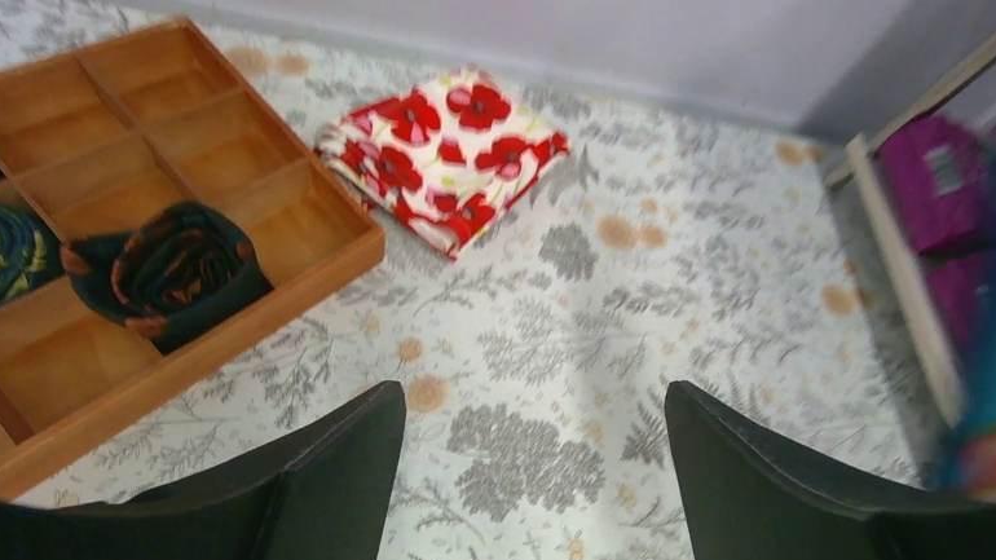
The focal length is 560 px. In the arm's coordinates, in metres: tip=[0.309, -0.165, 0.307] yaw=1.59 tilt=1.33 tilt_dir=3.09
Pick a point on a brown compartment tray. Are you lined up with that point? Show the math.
Brown compartment tray: pixel (137, 128)
Spot straight below the gripper: (420, 510)
Offset right in the image ≈ -0.241 m
Offset up in the image ≈ 0.257 m
Image right, in the arm's axes = (cos(yaw), sin(yaw)) = (cos(1.59), sin(1.59)) = (-0.019, 1.000)
Image up, in the arm's axes = (-sin(yaw), cos(yaw)) = (-1.000, -0.019)
Move = offset right · image right + offset up · image up = -0.241 · (-0.019, 1.000) + 0.257 · (-1.000, -0.019) = (-0.252, -0.246) m
Goal = tip + move = (0.309, -0.165) + (-0.252, -0.246) = (0.057, -0.411) m
Distance to move = √((-0.252)² + (-0.246)²) = 0.352 m
Lined up (within 0.02 m)? 0.352 ≥ 0.02, so no
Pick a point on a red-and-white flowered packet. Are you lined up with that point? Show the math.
Red-and-white flowered packet: pixel (445, 149)
Spot straight below the gripper: (420, 510)
Offset right in the image ≈ -0.013 m (measured in the arm's xy plane; from this camera angle, the point appears right of the landing spot)
Offset up in the image ≈ 0.309 m
Image right, in the arm's axes = (cos(yaw), sin(yaw)) = (cos(1.59), sin(1.59)) = (-0.019, 1.000)
Image up, in the arm's axes = (-sin(yaw), cos(yaw)) = (-1.000, -0.019)
Move = offset right · image right + offset up · image up = -0.013 · (-0.019, 1.000) + 0.309 · (-1.000, -0.019) = (-0.309, -0.019) m
Goal = tip + move = (0.309, -0.165) + (-0.309, -0.019) = (0.000, -0.184) m
Distance to move = √((-0.309)² + (-0.019)²) = 0.310 m
Lined up (within 0.02 m)? 0.310 ≥ 0.02, so no
